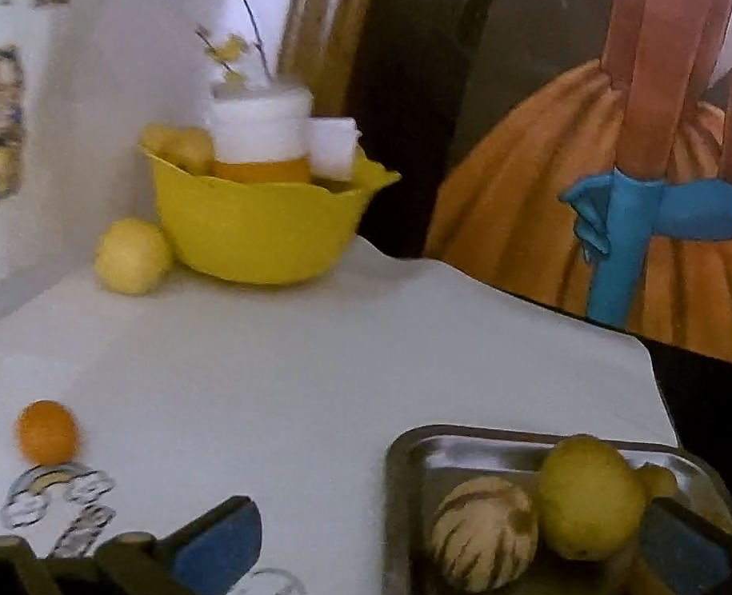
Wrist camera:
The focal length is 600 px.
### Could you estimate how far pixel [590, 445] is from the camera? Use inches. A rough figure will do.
10 in.

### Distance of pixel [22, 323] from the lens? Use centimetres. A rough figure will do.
36 cm.

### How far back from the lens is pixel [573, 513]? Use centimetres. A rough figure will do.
25 cm.

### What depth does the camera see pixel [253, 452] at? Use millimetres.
304 mm.

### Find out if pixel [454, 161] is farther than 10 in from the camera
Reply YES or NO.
YES.

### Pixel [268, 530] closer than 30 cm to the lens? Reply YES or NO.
YES.

